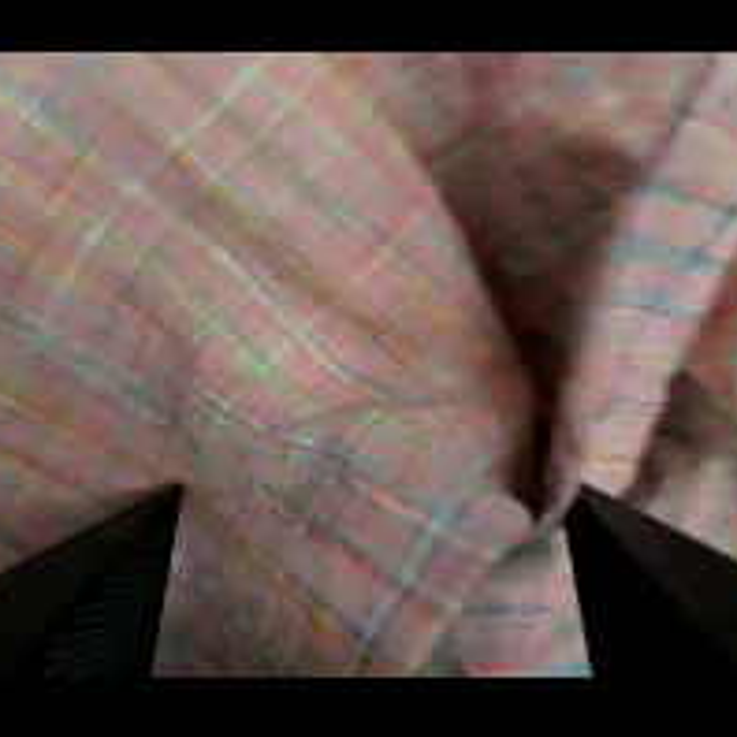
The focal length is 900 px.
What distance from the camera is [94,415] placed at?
120mm

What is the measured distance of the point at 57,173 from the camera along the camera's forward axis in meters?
0.120

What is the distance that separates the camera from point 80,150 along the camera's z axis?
0.397ft

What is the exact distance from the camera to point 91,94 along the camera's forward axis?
12.1 cm

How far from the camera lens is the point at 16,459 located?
0.382ft

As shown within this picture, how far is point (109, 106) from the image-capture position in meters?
0.122
